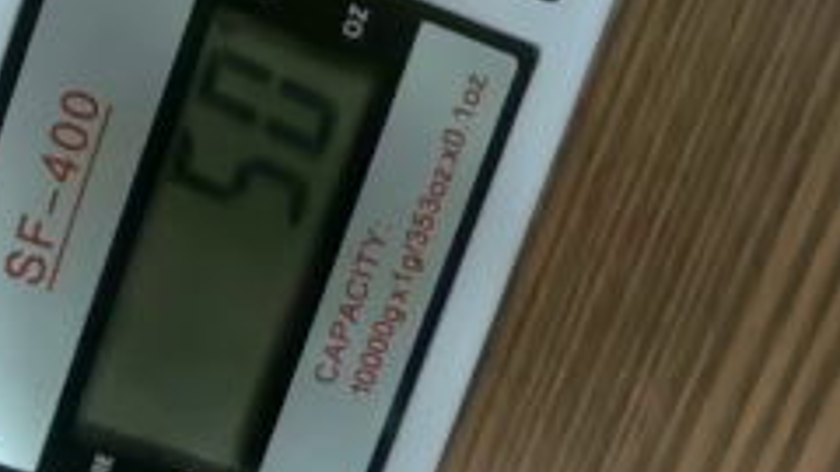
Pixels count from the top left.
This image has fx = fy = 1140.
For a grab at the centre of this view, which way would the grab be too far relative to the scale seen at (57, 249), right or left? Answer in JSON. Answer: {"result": "right"}
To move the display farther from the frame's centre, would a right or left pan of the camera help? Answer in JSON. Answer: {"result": "right"}
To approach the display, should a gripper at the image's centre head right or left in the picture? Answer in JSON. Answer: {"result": "left"}
